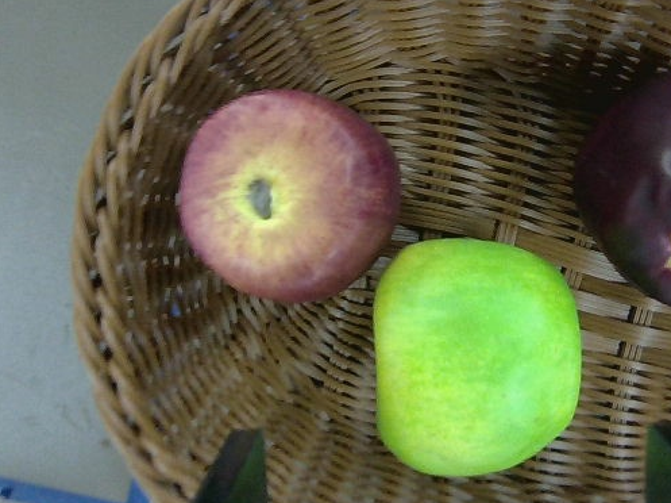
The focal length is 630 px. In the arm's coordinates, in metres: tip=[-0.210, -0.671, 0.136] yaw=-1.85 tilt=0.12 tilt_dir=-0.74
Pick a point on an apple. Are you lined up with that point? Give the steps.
Apple: pixel (289, 207)
Spot straight below the gripper: (438, 399)
Error right in the picture ≈ -0.045 m
Error up in the picture ≈ 0.062 m
Picture right, in the arm's axes = (cos(yaw), sin(yaw)) = (cos(-1.85), sin(-1.85)) = (-0.276, -0.961)
Picture up, in the arm's axes = (-sin(yaw), cos(yaw)) = (0.961, -0.276)
Move = error right · picture right + error up · picture up = -0.045 · (-0.276, -0.961) + 0.062 · (0.961, -0.276) = (0.072, 0.026) m
Target = tip + move = (-0.210, -0.671) + (0.072, 0.026) = (-0.138, -0.645) m
Length of the move = √(0.072² + 0.026²) = 0.077 m
Lined up (within 0.02 m)? 0.077 ≥ 0.02, so no
